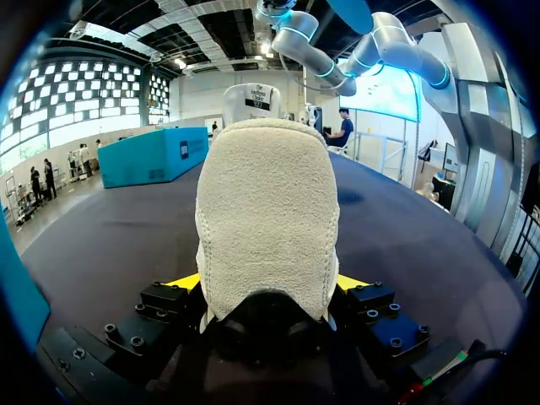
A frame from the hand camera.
How much farther away does the spot at pixel x=153, y=187 sit than the spot at pixel x=249, y=116 (centimetres)?
~21.0 centimetres

Compare the spot at pixel x=216, y=151 with the spot at pixel x=152, y=105: which one is closer to the camera?
the spot at pixel x=216, y=151

Tell me the distance from the camera to the spot at pixel x=306, y=160. Give it in centimetres.
~6.6 centimetres

Report the depth value at the spot at pixel x=213, y=170. Give it in centimetres.
~6.6 centimetres

At what distance from the camera does the spot at pixel x=210, y=166 appear (centimetres)?
~6.7 centimetres

Could you tell me how far apart the spot at pixel x=306, y=160 and the spot at pixel x=216, y=151 really are (centimetres)?
~3.5 centimetres

Distance, the spot at pixel x=152, y=105 to the spot at pixel x=210, y=166 (centimetres)?
~721.5 centimetres

